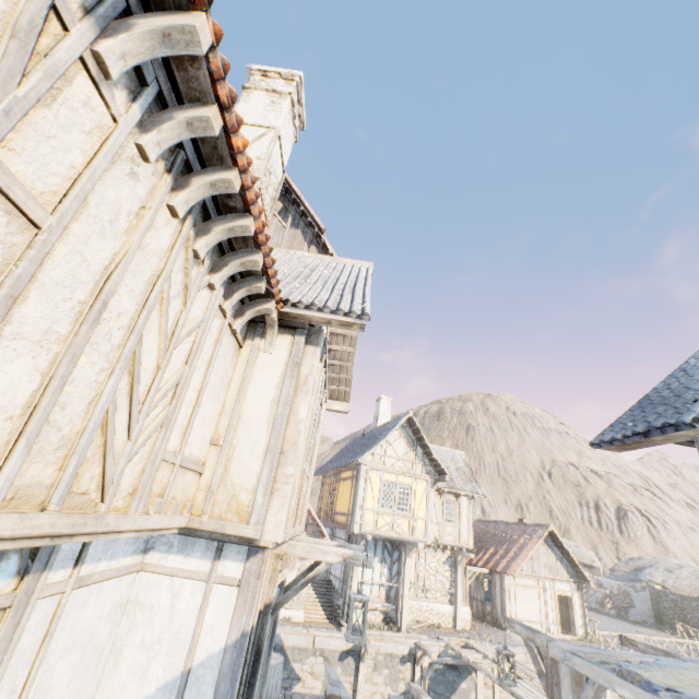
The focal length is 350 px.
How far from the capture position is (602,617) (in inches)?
1229

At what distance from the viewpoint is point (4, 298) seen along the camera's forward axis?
1.63m

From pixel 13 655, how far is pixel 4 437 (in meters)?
2.36

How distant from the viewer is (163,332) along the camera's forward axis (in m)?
3.02

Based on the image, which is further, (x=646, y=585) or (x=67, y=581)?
(x=646, y=585)

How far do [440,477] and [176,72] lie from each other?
1895cm

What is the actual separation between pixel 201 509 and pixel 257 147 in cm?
761

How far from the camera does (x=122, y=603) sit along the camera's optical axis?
4.20 m

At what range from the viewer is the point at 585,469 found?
2980 inches

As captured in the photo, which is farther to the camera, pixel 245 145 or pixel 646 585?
pixel 646 585

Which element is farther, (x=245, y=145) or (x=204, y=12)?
(x=245, y=145)

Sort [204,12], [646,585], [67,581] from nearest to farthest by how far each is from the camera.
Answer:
[204,12] < [67,581] < [646,585]

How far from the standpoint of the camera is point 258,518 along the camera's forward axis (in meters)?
4.22

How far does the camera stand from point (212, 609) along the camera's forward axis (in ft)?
14.2

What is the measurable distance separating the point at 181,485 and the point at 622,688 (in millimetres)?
6440

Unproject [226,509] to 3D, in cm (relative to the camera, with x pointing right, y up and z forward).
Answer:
(-150, -196, 428)

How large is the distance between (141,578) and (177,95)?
17.4 ft

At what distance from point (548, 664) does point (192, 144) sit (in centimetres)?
935

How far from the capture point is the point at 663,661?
17.9ft

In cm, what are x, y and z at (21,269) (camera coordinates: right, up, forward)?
(-158, 39, 169)

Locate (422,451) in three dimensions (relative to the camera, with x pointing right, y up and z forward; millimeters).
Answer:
(3916, -5506, 18844)

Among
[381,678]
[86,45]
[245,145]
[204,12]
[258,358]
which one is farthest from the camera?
[381,678]

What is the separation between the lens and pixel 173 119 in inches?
97.7
